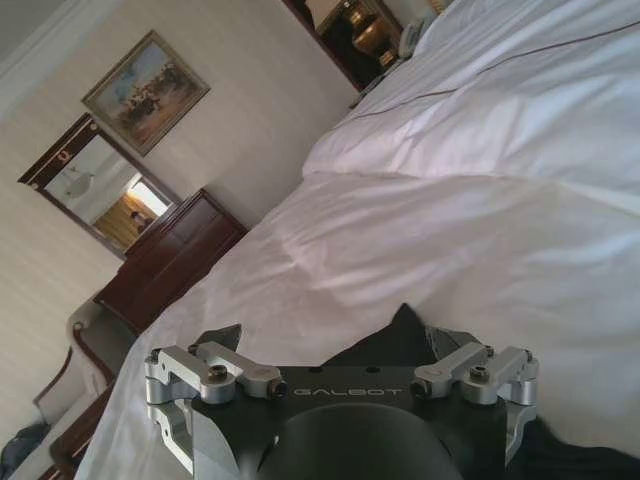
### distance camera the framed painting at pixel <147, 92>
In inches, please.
125.3 inches

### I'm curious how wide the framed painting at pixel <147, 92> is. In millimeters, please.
802 millimeters

